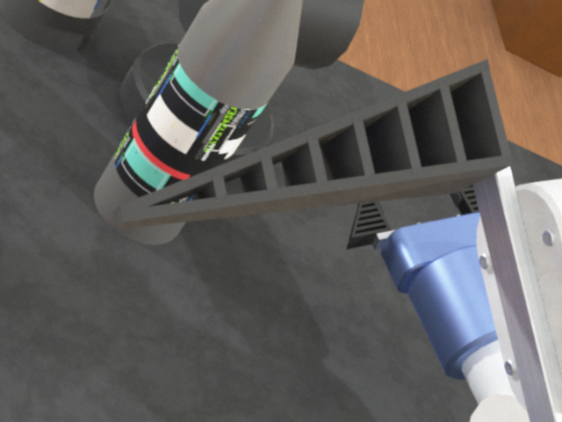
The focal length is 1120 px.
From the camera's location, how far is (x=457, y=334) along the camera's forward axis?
0.78 meters

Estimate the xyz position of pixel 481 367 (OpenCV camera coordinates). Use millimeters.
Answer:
(139, 109, 776)

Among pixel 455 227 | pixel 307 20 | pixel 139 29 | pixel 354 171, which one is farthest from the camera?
pixel 139 29

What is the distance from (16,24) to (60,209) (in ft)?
0.69

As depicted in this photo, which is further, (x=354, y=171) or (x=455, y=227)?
(x=455, y=227)

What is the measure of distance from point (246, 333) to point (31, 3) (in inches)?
13.48

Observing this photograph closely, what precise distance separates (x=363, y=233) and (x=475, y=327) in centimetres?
11.4

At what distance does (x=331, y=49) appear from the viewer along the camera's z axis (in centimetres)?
92.6

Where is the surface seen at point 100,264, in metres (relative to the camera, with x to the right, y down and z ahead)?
(-0.134, 0.040, 0.832)

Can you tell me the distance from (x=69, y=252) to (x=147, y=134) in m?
0.10

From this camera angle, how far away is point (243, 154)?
0.97m

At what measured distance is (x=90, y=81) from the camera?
0.98 metres

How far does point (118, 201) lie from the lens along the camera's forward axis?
0.85m

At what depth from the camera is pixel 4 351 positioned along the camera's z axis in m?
0.73

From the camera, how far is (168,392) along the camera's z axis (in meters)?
0.78

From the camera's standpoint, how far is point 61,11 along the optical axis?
954 mm

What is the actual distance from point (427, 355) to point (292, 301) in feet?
0.44

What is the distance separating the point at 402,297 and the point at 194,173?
265 millimetres

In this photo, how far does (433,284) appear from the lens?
80.1 centimetres

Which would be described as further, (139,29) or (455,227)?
(139,29)

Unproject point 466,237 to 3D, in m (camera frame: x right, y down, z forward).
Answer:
(0.138, 0.020, 0.832)

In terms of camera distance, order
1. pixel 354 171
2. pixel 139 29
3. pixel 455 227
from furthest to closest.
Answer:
pixel 139 29 > pixel 455 227 > pixel 354 171

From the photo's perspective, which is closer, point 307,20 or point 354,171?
point 354,171
